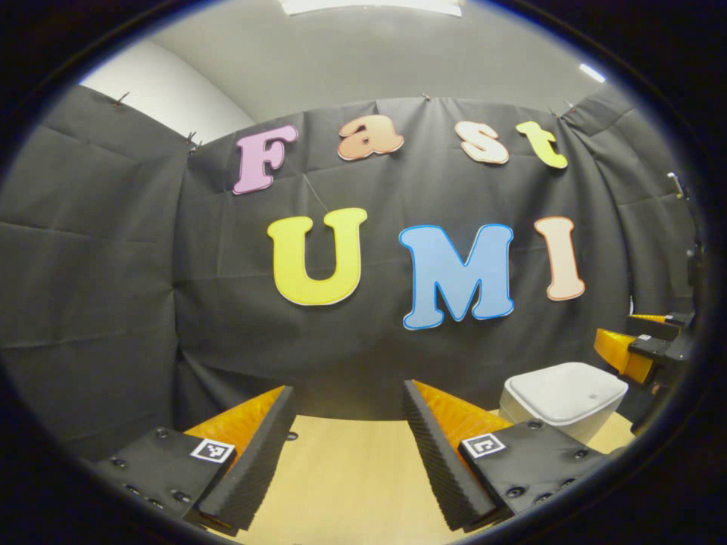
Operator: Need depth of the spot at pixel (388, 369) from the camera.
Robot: ~58.3 cm
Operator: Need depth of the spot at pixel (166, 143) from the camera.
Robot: ~60.1 cm
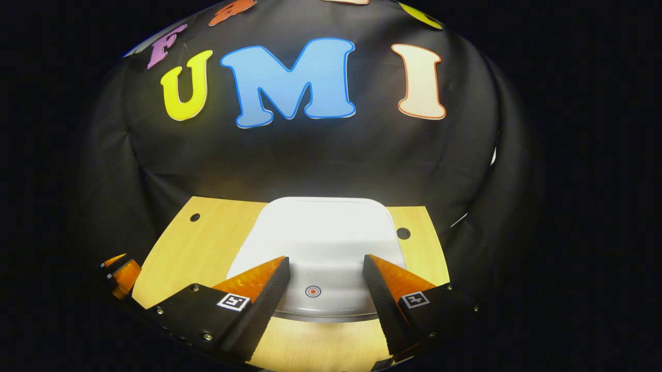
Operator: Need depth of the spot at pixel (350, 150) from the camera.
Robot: ~48.9 cm
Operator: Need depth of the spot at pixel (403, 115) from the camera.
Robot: ~40.6 cm
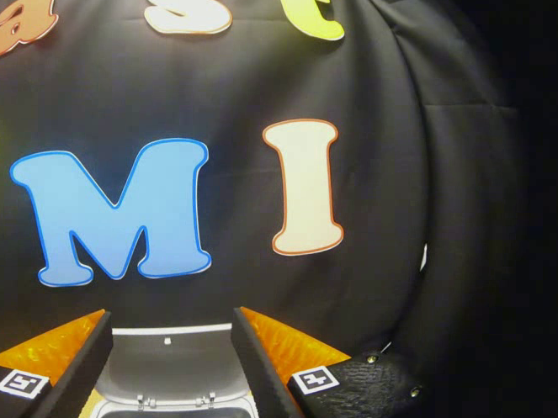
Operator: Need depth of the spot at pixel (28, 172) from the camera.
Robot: ~30.5 cm
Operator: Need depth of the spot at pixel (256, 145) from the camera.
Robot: ~49.7 cm
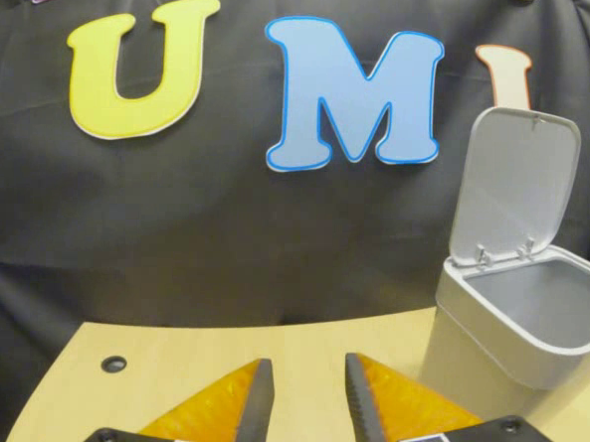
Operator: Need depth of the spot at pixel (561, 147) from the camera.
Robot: ~31.0 cm
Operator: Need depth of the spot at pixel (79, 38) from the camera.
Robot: ~42.5 cm
